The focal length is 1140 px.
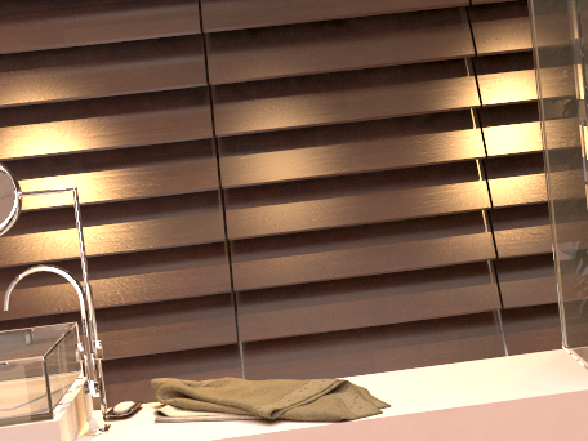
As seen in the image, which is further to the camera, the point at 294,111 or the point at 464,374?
the point at 294,111

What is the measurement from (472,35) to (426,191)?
2.05 feet

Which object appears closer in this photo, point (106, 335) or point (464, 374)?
point (464, 374)

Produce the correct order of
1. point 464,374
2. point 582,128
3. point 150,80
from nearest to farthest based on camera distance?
point 582,128, point 464,374, point 150,80

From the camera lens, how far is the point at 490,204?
4298 mm

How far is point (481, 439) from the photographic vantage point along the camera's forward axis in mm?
2275

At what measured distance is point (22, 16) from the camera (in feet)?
13.7

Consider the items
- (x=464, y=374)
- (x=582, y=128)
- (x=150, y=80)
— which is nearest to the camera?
(x=582, y=128)

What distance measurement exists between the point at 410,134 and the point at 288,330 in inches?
33.5

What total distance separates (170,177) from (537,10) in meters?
2.03

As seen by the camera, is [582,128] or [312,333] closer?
[582,128]

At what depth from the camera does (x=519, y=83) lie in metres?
4.18

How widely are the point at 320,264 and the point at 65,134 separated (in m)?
1.04

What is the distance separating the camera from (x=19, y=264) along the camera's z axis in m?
4.21

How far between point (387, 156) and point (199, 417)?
1.96 meters

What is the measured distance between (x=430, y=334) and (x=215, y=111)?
1.15 meters

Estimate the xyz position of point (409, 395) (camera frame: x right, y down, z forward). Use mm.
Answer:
(242, 364, 2400)

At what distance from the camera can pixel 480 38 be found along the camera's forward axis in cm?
416

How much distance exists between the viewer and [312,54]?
13.6 ft

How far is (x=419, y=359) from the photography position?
4.27 metres

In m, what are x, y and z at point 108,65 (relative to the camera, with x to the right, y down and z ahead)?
(-0.67, -0.56, 4.18)

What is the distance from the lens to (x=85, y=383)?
2.42 metres

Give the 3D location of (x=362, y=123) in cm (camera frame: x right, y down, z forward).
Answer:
(26, -36, 425)
